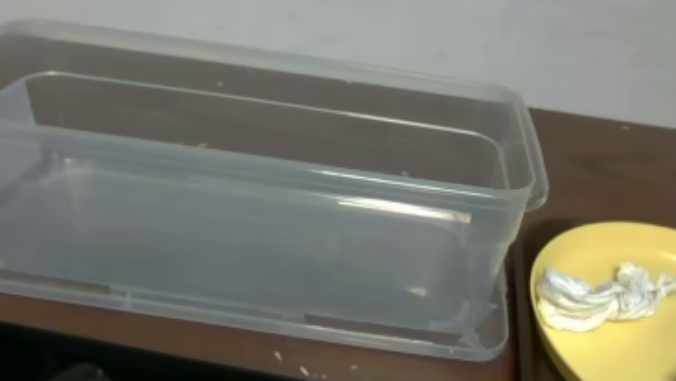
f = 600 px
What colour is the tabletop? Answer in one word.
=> Brown
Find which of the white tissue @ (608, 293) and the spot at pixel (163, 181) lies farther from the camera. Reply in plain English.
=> Seen from the camera, of the white tissue @ (608, 293) and the spot at pixel (163, 181) the further one is the white tissue @ (608, 293).
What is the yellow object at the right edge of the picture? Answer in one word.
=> Plate
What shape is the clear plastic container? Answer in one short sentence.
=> It is a rectangular box with rounded corners.
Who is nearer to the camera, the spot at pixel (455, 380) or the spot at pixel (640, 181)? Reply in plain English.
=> Between the spot at pixel (455, 380) and the spot at pixel (640, 181), the one closer to the camera is the spot at pixel (455, 380).
